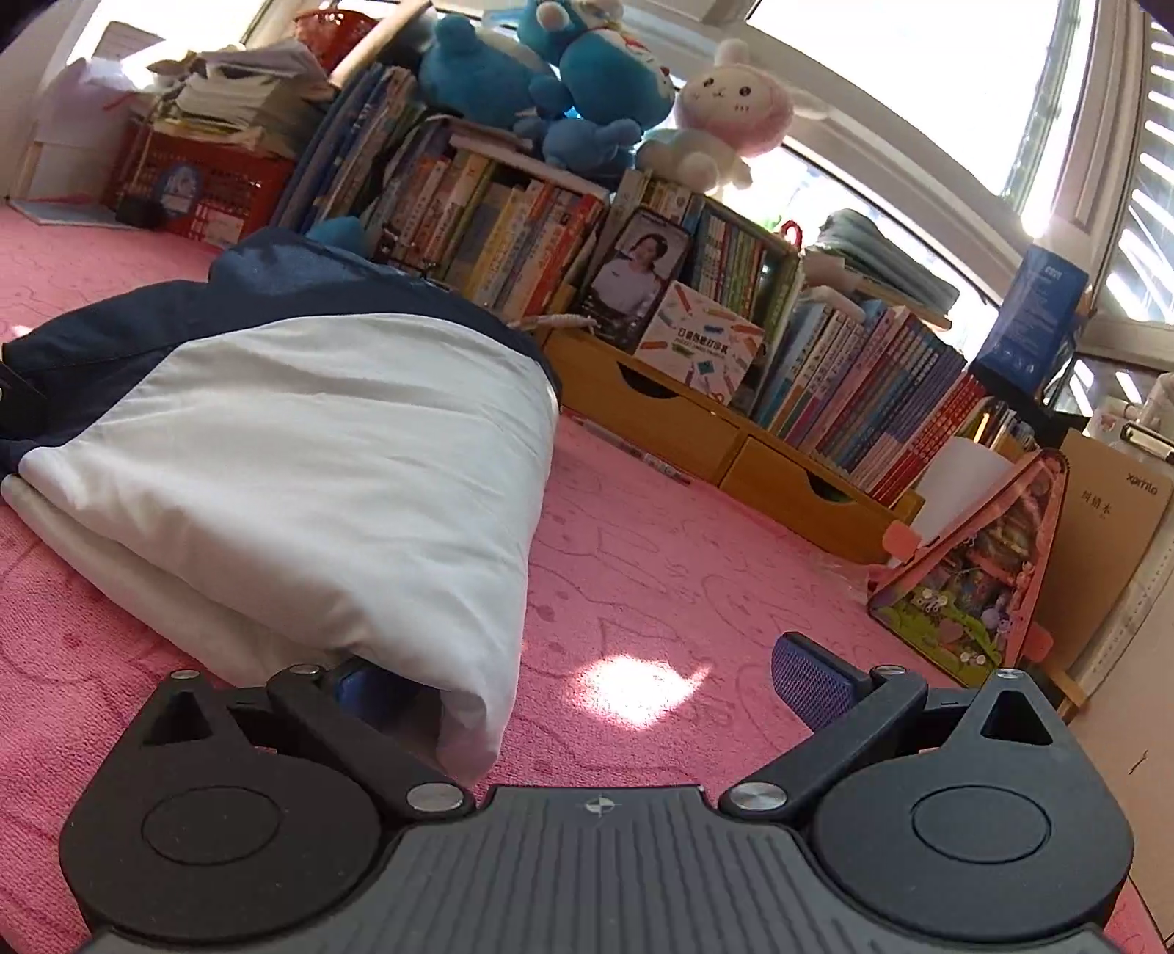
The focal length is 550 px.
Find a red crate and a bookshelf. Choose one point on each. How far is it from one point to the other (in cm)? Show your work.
Red crate: at (218, 194), depth ≈ 48.3 cm
Bookshelf: at (609, 385), depth ≈ 57.9 cm
Gap in the image plane ≈ 55.4 cm
Depth gap = 57.9 - 48.3 = 9.6 cm
Total distance = √(gap in the image plane² + depth gap²) = √(55.4² + 9.6²) = 56.2 cm
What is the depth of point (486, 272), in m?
0.59
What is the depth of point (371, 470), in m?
0.15
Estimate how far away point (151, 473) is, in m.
0.11
